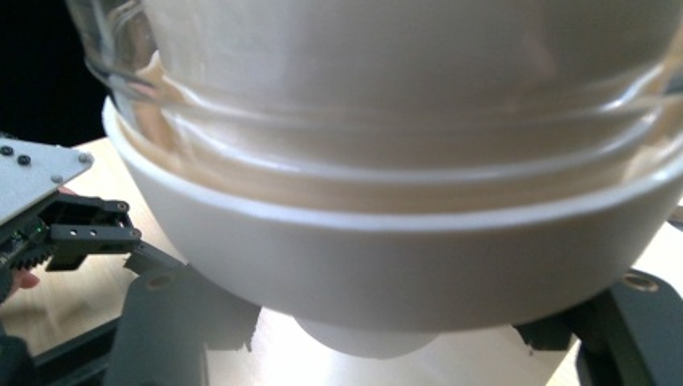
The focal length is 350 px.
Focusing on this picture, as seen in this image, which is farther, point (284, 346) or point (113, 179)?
point (113, 179)

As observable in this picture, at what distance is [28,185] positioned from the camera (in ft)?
0.526

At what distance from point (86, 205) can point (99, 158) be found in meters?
0.226

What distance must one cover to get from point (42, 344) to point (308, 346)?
16.5 cm

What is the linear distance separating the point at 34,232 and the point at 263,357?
0.480 feet

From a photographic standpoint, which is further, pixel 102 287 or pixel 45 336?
pixel 102 287

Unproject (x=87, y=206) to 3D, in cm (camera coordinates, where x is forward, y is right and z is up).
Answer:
(21.9, -15.9, -0.9)

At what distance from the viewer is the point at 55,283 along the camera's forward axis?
0.831 feet

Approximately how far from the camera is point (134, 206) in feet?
1.100

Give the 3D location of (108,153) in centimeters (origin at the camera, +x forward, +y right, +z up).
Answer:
(41.3, -27.6, 4.6)

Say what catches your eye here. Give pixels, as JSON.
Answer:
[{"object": "lowest white paper cup", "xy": [387, 274]}]

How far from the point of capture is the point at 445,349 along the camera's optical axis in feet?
0.625

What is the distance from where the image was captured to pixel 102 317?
0.233 metres

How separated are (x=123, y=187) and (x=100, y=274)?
12.6 cm

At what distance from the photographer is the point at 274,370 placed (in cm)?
20.9

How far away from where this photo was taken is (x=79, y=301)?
243 millimetres

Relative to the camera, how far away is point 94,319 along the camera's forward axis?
0.232 metres
